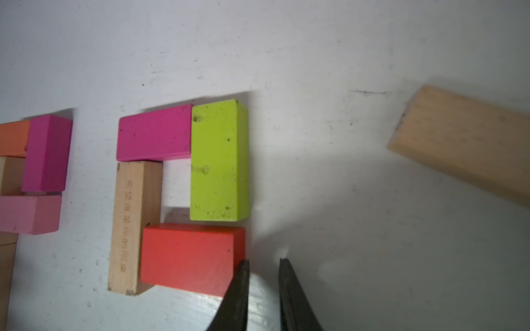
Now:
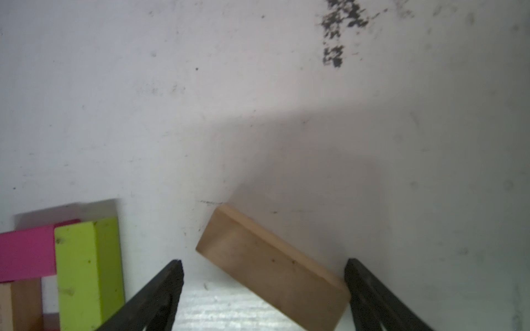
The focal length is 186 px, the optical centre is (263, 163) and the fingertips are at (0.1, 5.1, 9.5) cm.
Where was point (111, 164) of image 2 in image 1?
[246, 56]
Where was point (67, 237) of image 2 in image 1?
[206, 115]
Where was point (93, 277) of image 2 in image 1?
[231, 156]
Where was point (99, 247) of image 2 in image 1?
[239, 127]
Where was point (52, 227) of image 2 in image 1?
[190, 106]
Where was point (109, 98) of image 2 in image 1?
out of view
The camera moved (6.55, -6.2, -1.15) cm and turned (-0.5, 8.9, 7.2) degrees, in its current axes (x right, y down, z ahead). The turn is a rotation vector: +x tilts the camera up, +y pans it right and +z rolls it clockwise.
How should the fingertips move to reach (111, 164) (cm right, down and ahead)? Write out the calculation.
Same point in image 1: (246, 56)
Lens distortion: small
Without the rotation = (246, 56) rotated by (0.5, -8.9, -7.2) degrees = (202, 55)
Parallax in y = 55 - 164 = -109 px
Pixels from centre = 55 - 163 = -108 px
Depth = (focal length * move down - pixels from centre * move ahead) / parallax = (186 * (-6.2) - (-108) * (-1.15)) / (-109) = (-1153.2 - 124.2) / (-109) = -1277.4 / (-109) = 11.7 cm
Right of the camera = (x - centre x) * depth / focal length = (111 - 263) * 11.7 / 186 = -9.6 cm
Down from the camera = (y - centre y) * depth / focal length = (164 - 163) * 11.7 / 186 = 0.1 cm
From the fingertips = (right, down, depth) - fingertips = (-9.6, 0.1, 11.7) - (0.1, 5.1, 9.5) = (-9.7, -5.0, 2.2) cm
Between the fingers? no
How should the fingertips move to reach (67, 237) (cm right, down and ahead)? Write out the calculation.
Same point in image 1: (206, 115)
Lens distortion: small
Without the rotation = (206, 115) rotated by (0.5, -8.9, -7.2) degrees = (166, 120)
Parallax in y = 120 - 237 = -117 px
Pixels from centre = 120 - 163 = -43 px
Depth = (focal length * move down - pixels from centre * move ahead) / parallax = (186 * (-6.2) - (-43) * (-1.15)) / (-117) = (-1153.2 - 49.45) / (-117) = -1202.65 / (-117) = 10.3 cm
Right of the camera: about -10.9 cm
Down from the camera: about 3.8 cm
From the fingertips = (right, down, depth) - fingertips = (-10.9, 3.8, 10.3) - (0.1, 5.1, 9.5) = (-11.0, -1.3, 0.8) cm
Between the fingers? no
